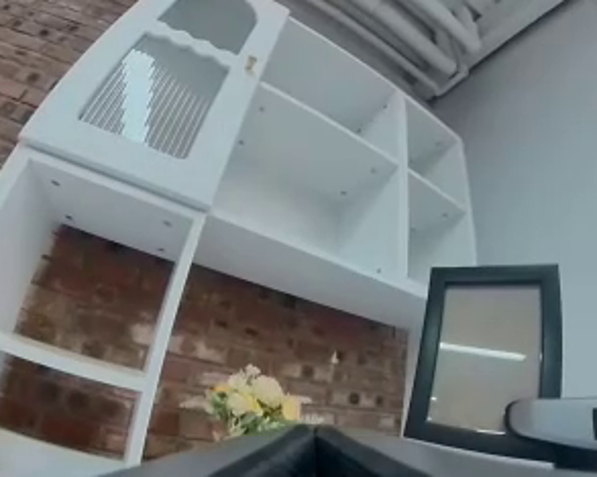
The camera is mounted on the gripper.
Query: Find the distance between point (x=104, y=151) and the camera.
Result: 38.3 cm.
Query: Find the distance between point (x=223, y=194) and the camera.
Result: 71.3 cm.
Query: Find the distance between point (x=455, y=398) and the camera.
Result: 19.6 cm.
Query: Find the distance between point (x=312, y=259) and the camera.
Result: 53.1 cm.
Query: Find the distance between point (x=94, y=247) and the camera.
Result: 60.6 cm.
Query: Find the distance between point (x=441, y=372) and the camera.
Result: 21.5 cm.
